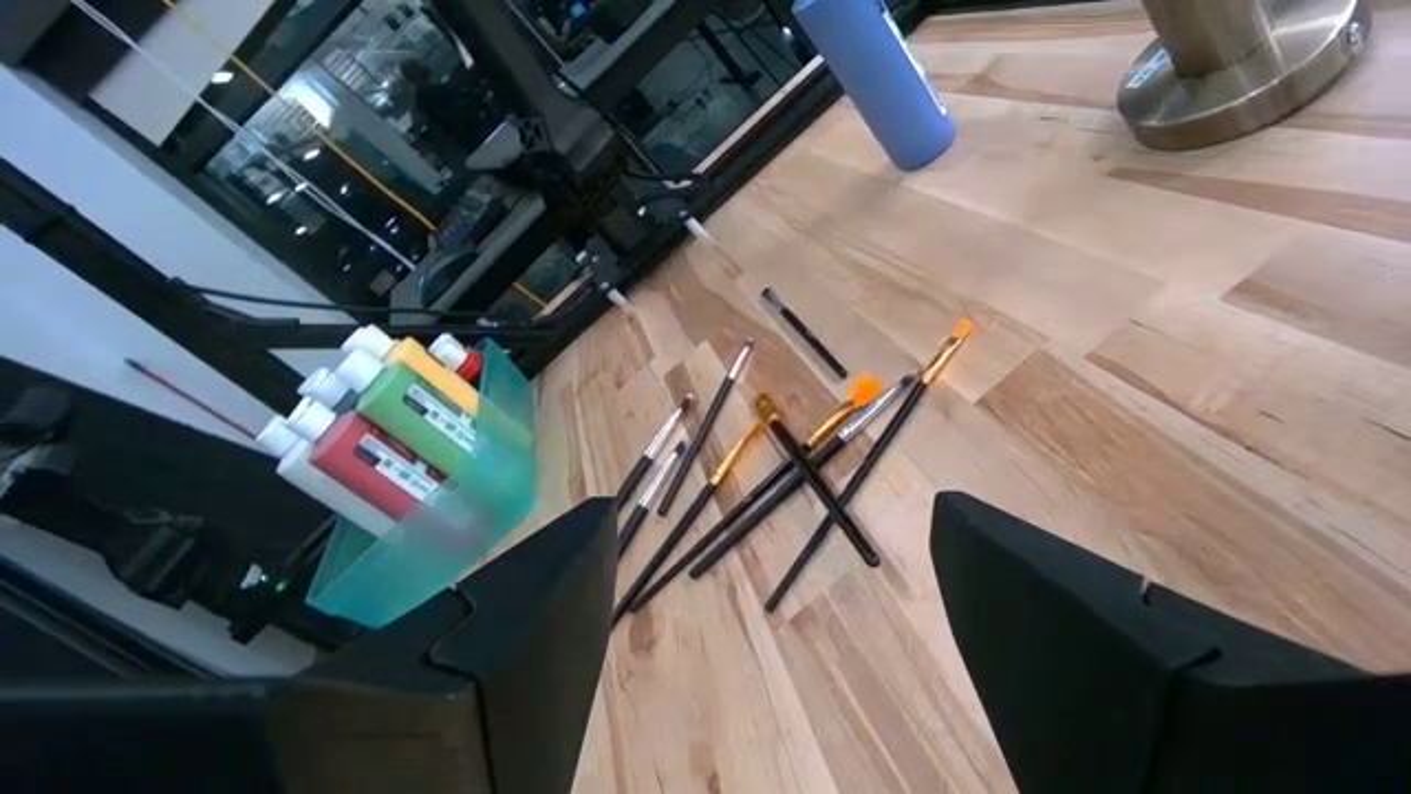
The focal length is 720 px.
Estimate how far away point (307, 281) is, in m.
3.500
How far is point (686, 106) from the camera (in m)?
4.276
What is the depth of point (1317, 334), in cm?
23.8
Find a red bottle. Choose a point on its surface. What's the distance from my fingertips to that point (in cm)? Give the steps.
Where the fingertips would meet: at (789, 518), depth ~ 10.9 cm
Red bottle: at (360, 455), depth ~ 50.4 cm
Ahead = object depth - fingertip depth = 50.4 - 10.9 = 39.5 cm
Right of the fingertips ~ -26.6 cm
Down from the fingertips ~ 2.3 cm
Distance = sqrt(ahead**2 + right**2 + down**2) = sqrt(39.5**2 + (-26.6)**2 + 2.3**2) = 47.7 cm
